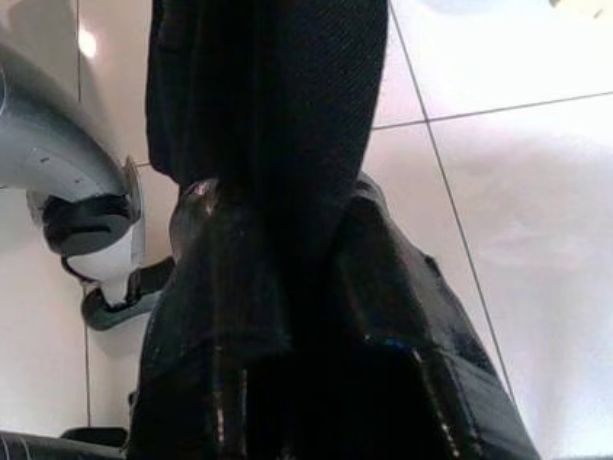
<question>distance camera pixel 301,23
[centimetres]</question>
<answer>approximately 6.4 cm</answer>
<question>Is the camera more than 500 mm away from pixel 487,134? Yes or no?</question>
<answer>yes</answer>
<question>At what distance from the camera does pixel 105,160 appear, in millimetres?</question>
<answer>approximately 459 mm</answer>
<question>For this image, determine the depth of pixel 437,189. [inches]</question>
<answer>approximately 34.9 in</answer>
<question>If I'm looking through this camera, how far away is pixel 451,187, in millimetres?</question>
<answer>approximately 885 mm</answer>
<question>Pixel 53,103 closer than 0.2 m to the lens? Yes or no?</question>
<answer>no</answer>
